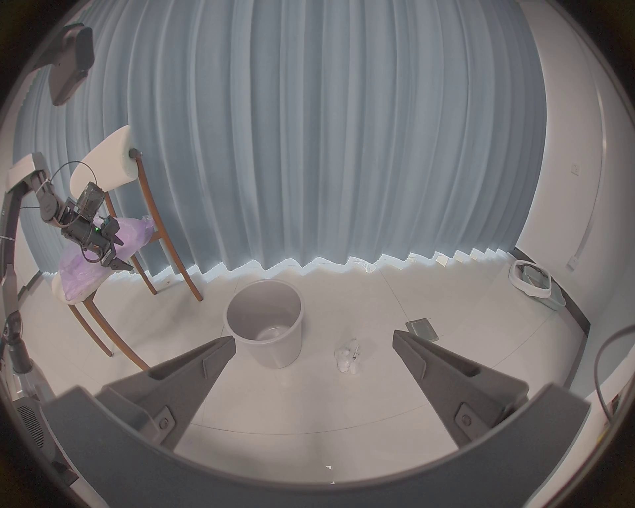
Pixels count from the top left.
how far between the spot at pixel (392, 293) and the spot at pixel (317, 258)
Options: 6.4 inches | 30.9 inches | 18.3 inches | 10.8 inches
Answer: 18.3 inches
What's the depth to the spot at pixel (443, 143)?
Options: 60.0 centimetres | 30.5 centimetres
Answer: 60.0 centimetres
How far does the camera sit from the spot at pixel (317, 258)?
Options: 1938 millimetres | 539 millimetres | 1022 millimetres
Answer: 1022 millimetres
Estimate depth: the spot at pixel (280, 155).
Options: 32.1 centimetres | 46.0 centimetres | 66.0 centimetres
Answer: 66.0 centimetres
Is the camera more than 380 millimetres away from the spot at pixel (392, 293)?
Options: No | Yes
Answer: Yes
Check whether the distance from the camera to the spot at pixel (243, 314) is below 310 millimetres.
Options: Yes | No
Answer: No
